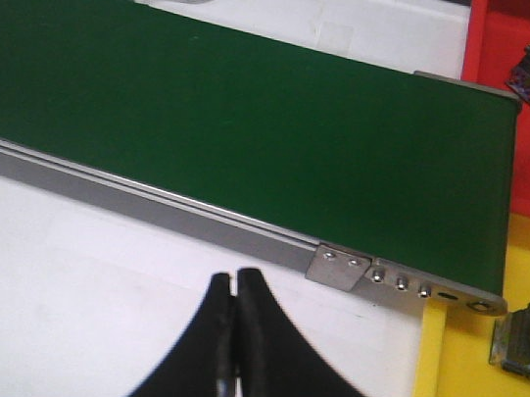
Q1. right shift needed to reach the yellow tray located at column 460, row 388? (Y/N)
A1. Y

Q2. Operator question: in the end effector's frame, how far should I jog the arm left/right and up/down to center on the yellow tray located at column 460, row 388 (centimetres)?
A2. 14.7 cm right; 17.3 cm down

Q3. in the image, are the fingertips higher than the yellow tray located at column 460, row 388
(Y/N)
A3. Y

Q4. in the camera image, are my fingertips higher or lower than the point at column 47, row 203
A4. lower

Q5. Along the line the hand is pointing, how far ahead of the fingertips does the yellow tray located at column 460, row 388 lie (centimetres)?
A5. 15.6 cm

